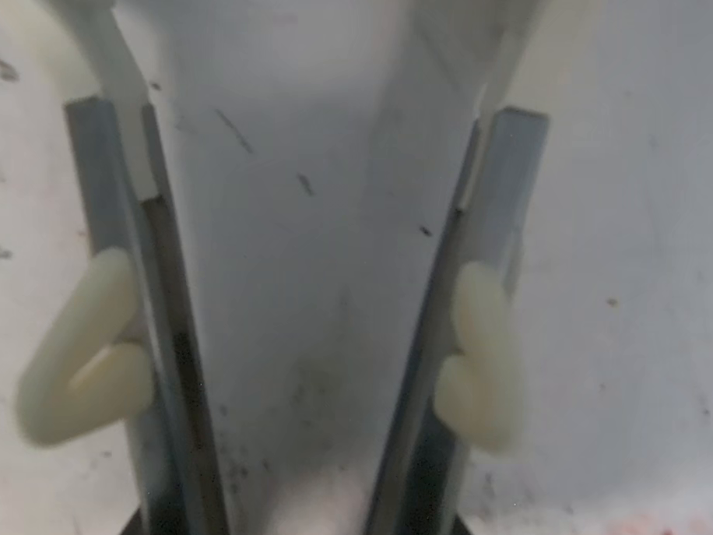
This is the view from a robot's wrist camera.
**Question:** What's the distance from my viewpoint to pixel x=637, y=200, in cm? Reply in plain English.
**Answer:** 9.7 cm or so.

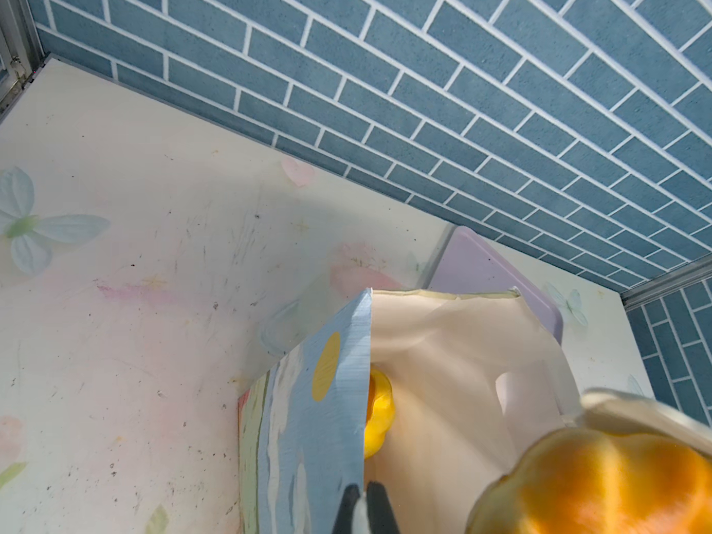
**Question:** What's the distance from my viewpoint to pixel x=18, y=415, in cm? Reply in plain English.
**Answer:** 28.1 cm or so.

